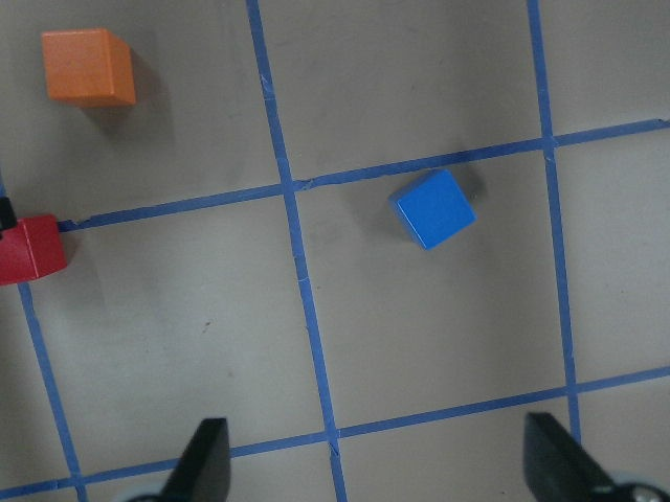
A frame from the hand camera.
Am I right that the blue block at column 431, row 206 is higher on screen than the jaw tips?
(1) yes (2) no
(1) yes
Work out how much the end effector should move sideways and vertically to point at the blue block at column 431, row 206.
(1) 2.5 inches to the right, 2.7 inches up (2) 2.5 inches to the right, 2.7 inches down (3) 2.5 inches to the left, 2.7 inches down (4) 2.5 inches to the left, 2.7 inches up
(1) 2.5 inches to the right, 2.7 inches up
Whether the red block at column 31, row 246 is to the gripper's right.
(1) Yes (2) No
(2) No
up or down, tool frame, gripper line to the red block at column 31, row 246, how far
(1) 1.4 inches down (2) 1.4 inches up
(2) 1.4 inches up
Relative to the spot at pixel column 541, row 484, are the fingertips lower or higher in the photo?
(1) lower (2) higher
(2) higher
